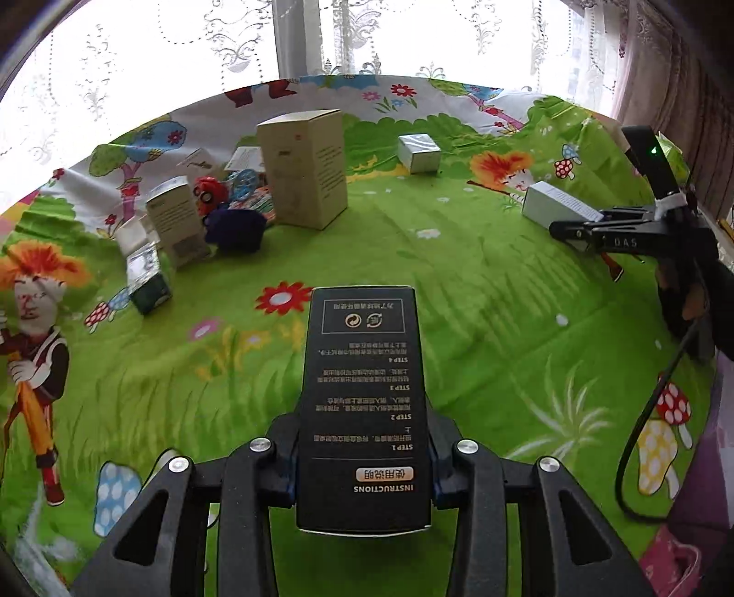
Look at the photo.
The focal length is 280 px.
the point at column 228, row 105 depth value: 292 millimeters
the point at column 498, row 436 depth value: 117 millimeters
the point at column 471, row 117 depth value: 370 millimeters
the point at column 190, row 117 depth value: 277 millimeters
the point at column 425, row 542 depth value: 89 millimeters
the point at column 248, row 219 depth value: 203 millimeters
